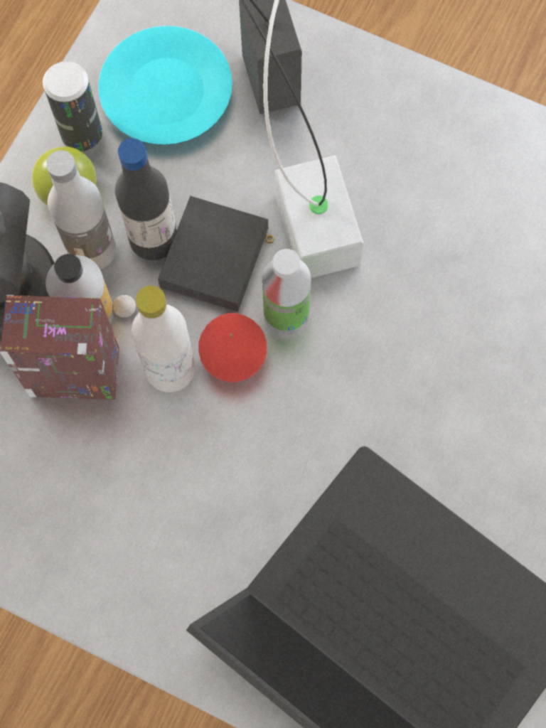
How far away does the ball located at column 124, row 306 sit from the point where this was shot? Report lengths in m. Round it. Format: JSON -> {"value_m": 1.5}
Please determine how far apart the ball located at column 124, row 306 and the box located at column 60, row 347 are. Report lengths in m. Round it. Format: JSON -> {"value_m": 0.2}
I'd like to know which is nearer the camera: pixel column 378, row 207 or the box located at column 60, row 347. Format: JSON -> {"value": "box located at column 60, row 347"}
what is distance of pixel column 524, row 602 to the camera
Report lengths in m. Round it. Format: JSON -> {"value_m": 1.4}
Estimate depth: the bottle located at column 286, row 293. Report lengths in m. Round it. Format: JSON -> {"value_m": 1.4}
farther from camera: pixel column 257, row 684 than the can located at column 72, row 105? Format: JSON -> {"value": false}
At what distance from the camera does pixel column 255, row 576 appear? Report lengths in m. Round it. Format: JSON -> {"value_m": 1.5}
